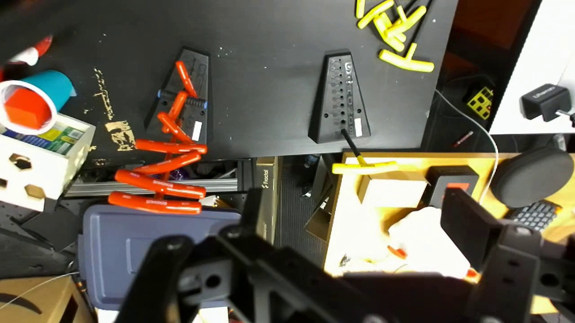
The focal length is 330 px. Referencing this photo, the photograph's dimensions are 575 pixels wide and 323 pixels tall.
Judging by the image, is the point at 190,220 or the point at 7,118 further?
the point at 190,220

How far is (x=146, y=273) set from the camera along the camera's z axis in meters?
0.094

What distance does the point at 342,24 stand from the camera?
67.7 cm

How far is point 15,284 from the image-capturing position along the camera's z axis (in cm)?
79.7

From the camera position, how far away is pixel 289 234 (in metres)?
2.036

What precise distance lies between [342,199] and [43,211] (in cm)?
69.6

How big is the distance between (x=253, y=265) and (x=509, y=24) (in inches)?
52.17

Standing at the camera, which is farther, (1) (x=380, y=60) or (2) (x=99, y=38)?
(1) (x=380, y=60)

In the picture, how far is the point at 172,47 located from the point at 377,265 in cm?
88.7

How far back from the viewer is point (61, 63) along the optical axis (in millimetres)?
650

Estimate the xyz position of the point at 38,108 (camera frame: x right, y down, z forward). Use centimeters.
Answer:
(-43.3, -9.2, 56.9)

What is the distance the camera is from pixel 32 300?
2.494ft

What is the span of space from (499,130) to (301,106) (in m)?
0.637

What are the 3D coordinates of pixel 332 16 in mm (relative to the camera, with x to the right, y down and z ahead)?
(85, -294, 665)

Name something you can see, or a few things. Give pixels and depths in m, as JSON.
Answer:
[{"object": "holder", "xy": [197, 114], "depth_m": 0.707}, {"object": "pale box", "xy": [51, 172], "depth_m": 0.612}, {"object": "black table", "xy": [269, 98], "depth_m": 0.744}]

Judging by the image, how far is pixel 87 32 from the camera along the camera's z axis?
62.5cm

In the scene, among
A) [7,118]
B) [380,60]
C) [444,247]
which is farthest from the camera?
[444,247]

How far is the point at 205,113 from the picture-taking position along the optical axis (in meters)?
0.709
